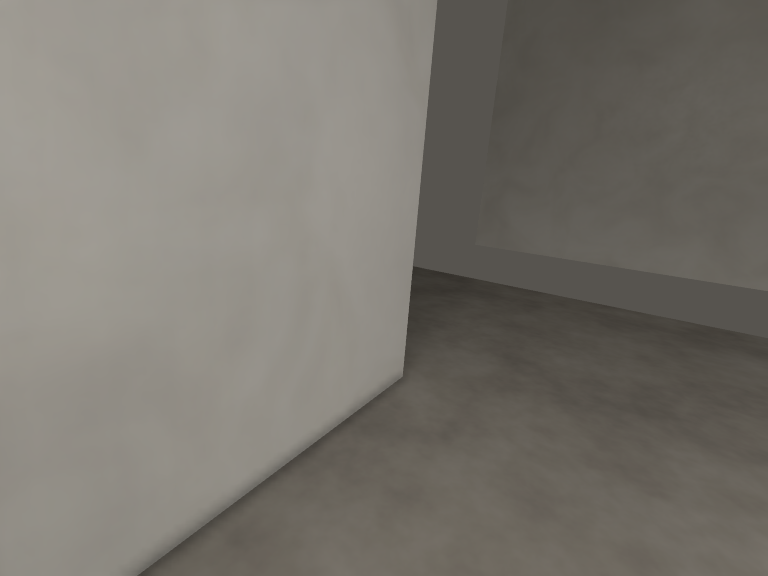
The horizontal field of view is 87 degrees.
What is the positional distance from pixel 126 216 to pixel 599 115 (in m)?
3.764

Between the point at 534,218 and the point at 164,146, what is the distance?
367.6 cm

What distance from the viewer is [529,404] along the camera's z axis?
1.228 metres

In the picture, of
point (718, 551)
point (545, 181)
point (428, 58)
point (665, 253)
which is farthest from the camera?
point (545, 181)

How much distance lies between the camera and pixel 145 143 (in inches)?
20.63

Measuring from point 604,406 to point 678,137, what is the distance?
2.862 metres

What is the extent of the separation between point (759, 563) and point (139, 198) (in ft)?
3.970

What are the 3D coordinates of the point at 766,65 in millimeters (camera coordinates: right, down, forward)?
(2614, -1521, 2772)

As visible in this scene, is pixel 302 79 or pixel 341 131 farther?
pixel 341 131

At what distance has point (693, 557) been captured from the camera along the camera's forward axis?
29.55 inches

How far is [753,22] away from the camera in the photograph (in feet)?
9.073

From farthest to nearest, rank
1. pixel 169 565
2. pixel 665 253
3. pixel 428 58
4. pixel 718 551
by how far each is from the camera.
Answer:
1. pixel 665 253
2. pixel 428 58
3. pixel 718 551
4. pixel 169 565

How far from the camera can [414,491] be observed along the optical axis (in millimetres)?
858

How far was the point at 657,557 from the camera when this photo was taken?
745 mm

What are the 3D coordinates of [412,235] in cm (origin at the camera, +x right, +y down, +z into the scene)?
(8.4, -15.5, 119.4)

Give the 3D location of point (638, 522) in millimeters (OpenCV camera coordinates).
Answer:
(515, 474, 821)

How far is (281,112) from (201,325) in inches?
15.09

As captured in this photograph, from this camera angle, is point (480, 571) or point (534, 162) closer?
point (480, 571)

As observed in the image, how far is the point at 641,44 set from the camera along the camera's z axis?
3109mm

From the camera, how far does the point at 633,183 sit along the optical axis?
3.309m

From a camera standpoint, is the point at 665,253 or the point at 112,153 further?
the point at 665,253

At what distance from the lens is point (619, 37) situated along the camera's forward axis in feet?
10.410

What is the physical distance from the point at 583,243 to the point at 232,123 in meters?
3.584
